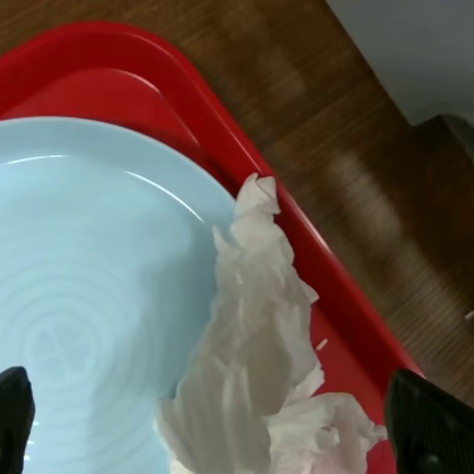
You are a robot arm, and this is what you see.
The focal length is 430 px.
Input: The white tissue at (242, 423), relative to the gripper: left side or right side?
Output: right
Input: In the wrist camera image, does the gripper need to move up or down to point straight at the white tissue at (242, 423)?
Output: down
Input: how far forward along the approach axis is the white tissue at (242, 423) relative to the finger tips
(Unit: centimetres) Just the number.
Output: 2.1
